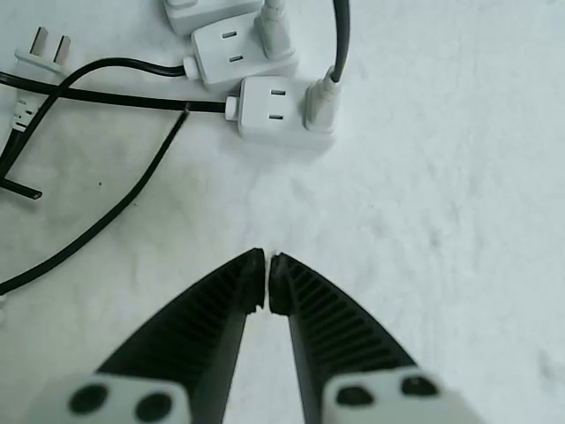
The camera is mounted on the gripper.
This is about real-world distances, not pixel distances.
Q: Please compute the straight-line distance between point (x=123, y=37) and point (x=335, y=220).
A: about 14.6 cm
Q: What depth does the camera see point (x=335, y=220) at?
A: about 20.5 cm
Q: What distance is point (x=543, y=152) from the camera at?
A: about 20.5 cm
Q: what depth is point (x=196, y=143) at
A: about 20.7 cm
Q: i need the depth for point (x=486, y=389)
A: about 19.9 cm
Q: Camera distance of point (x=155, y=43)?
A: about 21.1 cm
